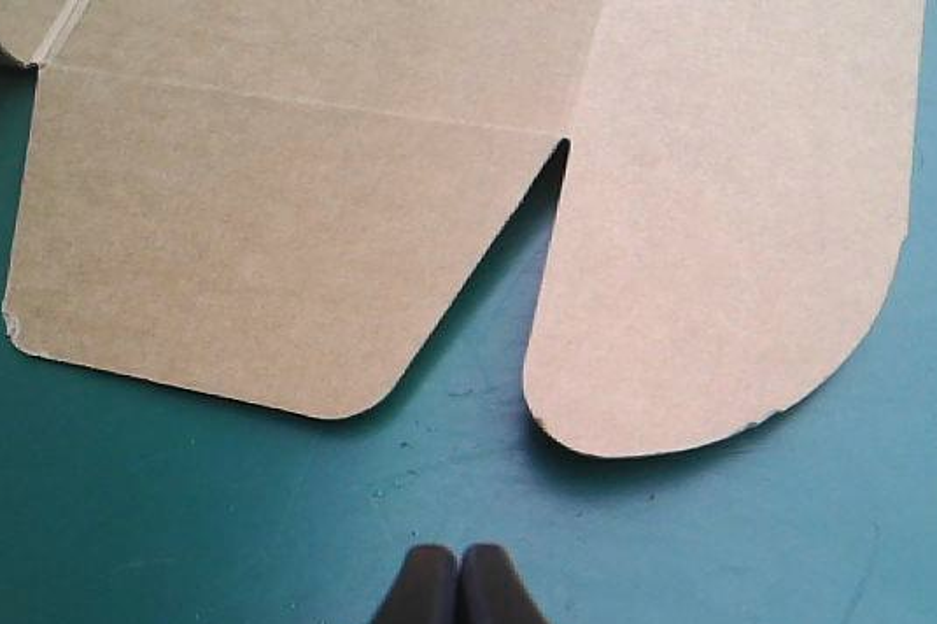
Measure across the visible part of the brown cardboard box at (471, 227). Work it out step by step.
True size ≈ 26.3 cm
Edges: (18, 227), (904, 227)
Size in pixels = 904 - 18 = 886 px
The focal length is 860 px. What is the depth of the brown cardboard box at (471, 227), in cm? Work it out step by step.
Depth = focal length * true size / size in pixels = 860 * 26.3 / 886 = 25.5 cm
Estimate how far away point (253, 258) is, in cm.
25.8
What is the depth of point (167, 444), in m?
0.24
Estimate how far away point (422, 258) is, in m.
0.25
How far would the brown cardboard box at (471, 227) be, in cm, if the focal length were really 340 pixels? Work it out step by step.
Depth = focal length * true size / size in pixels = 340 * 26.3 / 886 = 10.1 cm
